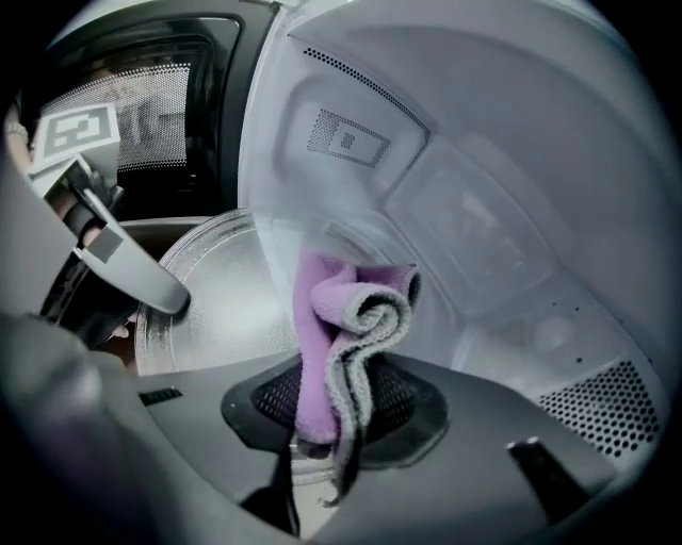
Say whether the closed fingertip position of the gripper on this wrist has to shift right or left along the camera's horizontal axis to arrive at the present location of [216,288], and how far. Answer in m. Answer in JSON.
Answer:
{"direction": "left", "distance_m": 0.098}

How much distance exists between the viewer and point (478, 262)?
8.22 inches

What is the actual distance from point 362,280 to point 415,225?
9.67 inches

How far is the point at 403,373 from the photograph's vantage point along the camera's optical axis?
0.066 m

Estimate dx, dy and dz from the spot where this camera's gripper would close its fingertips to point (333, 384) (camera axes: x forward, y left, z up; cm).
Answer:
(-2.8, -0.2, -1.0)

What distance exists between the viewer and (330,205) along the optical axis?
0.825 ft

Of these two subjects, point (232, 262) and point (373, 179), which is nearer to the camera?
point (232, 262)

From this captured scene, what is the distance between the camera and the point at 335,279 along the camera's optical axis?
9.8cm

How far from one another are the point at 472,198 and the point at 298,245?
26.2 cm

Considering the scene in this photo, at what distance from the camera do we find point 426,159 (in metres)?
0.230

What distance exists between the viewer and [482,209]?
0.188m

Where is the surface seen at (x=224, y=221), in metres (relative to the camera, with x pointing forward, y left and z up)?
(0.142, 0.121, 0.051)

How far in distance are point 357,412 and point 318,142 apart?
0.274 metres

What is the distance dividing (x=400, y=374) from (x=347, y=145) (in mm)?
268

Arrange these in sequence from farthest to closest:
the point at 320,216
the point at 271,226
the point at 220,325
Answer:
the point at 320,216
the point at 271,226
the point at 220,325

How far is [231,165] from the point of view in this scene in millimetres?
136

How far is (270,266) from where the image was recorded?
0.474 ft

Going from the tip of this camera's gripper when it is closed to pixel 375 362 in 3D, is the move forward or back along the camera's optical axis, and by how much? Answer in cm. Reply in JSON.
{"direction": "back", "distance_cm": 2.5}

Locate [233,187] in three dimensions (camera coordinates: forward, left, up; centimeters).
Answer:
(15.8, 12.7, 9.9)

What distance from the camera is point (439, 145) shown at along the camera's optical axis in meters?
0.202

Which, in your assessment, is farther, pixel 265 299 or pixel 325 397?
pixel 265 299

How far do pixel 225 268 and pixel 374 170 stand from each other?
275 millimetres

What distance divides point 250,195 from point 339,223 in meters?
0.125

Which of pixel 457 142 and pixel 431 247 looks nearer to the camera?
pixel 457 142

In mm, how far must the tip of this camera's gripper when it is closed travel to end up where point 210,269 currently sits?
121

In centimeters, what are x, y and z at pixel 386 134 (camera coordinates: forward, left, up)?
(20.1, -7.0, 21.2)

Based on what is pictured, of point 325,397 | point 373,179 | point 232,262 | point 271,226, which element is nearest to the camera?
point 325,397
